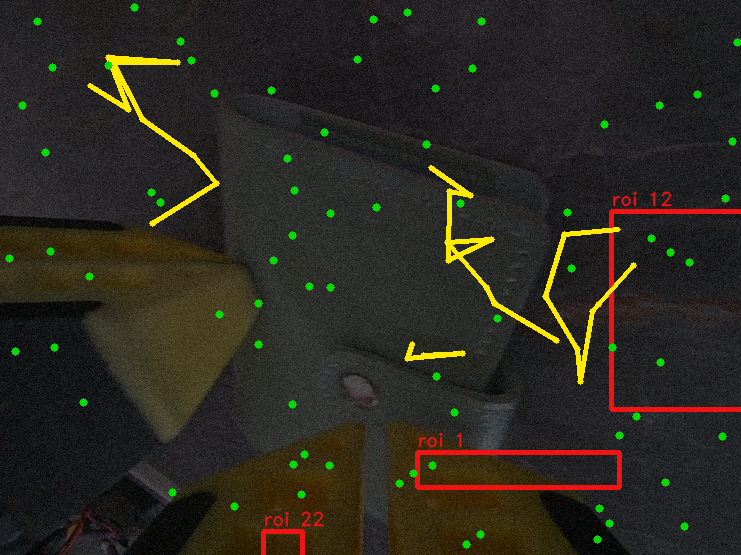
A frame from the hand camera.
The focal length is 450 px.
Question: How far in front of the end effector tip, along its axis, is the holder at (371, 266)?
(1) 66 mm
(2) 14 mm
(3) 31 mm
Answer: 2

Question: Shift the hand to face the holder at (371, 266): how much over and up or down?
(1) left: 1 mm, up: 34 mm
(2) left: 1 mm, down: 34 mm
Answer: 1

